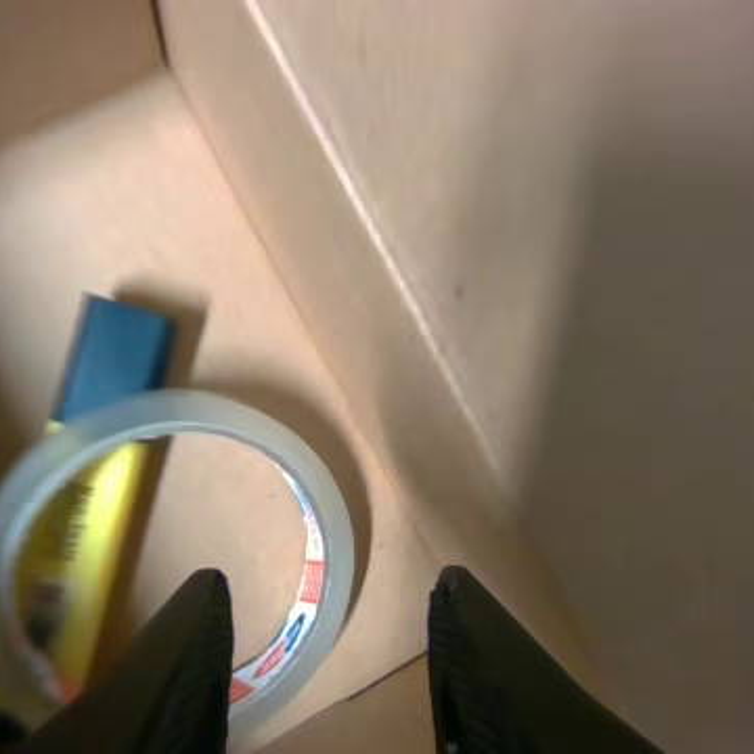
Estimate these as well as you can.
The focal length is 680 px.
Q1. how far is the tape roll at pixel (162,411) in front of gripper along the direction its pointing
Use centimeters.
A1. 7.6

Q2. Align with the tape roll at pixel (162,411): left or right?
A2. left

